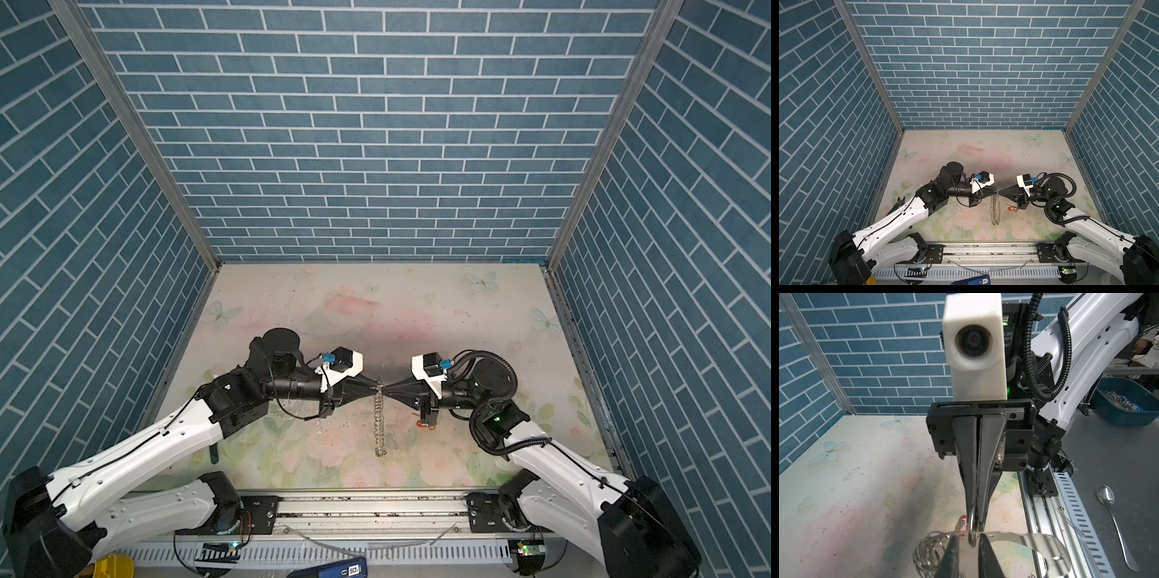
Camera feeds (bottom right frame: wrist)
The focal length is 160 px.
> Guess how far the spoon at pixel (1110, 509) is from the lens. [cm]
35.8 centimetres
> Let me know whether pixel (1103, 352) is farther from the camera than 10 centimetres.
Yes
> what is distance of pixel (1073, 403) to the camera
[cm]
33.3 centimetres
